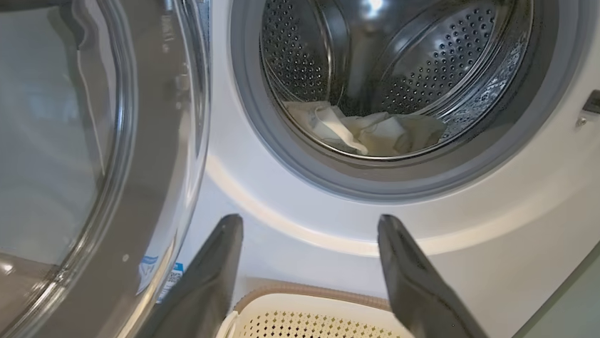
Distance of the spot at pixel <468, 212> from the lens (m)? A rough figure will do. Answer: 0.42
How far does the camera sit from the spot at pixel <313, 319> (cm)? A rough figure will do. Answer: 53
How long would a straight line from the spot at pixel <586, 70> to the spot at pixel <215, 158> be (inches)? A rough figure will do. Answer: 16
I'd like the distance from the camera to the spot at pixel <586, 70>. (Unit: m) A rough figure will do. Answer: 0.32
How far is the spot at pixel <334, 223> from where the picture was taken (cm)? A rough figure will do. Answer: 46
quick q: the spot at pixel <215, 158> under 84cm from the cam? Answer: Yes
